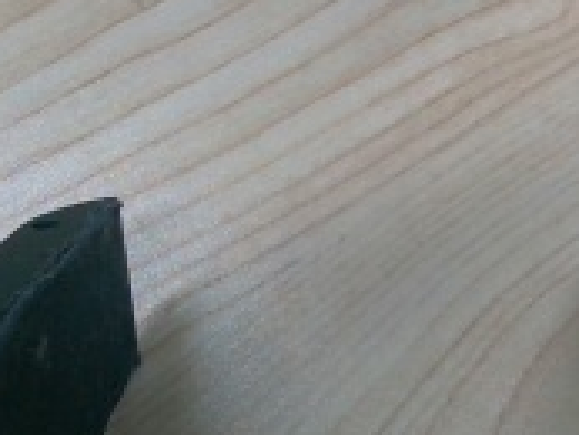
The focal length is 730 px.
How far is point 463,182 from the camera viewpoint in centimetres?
11.4

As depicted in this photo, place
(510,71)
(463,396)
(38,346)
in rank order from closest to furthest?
(38,346) < (463,396) < (510,71)

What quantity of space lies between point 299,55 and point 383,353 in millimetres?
55

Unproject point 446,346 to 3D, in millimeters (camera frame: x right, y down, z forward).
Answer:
(23, 18, 101)

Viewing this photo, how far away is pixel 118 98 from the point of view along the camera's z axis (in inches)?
4.95

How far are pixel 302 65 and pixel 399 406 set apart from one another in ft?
0.199

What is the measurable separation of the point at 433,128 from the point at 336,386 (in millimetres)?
46

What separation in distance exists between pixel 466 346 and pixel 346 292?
0.019 metres

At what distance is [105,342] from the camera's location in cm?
8.7

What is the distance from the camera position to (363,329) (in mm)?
104

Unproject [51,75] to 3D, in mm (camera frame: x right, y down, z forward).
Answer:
(-40, -24, 129)

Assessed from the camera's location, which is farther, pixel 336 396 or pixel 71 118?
pixel 71 118

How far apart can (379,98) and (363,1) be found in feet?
0.070

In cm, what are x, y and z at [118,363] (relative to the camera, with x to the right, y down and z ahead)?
(-2.2, 1.9, 9.4)

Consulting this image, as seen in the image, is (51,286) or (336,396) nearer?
(51,286)

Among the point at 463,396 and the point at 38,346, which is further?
the point at 463,396

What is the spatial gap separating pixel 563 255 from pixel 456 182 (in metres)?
0.020

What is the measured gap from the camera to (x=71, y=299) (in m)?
0.080

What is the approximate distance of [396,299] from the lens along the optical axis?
105 millimetres

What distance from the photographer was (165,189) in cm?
11.7

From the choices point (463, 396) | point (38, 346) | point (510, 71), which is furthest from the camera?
point (510, 71)

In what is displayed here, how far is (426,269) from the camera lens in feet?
0.352

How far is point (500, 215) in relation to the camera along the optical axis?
0.111 metres
